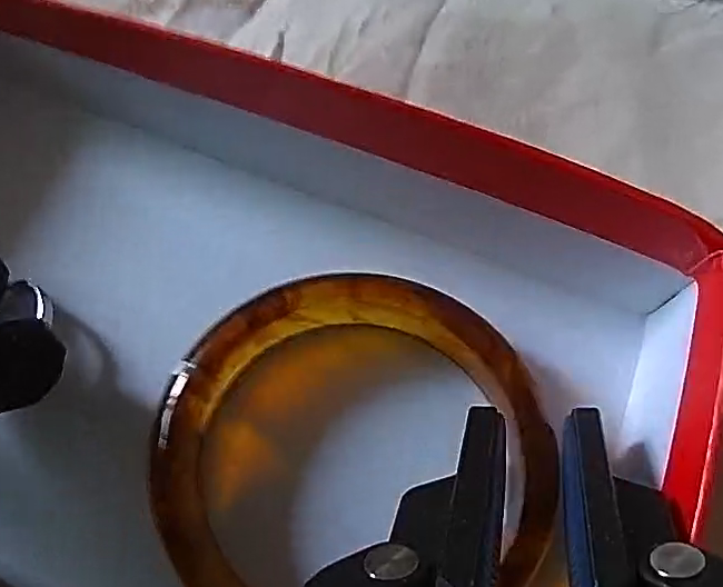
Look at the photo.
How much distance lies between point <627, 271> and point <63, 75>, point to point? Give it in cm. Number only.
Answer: 13.4
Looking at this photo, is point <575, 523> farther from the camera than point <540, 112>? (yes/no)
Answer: No
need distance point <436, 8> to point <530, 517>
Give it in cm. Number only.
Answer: 13.2
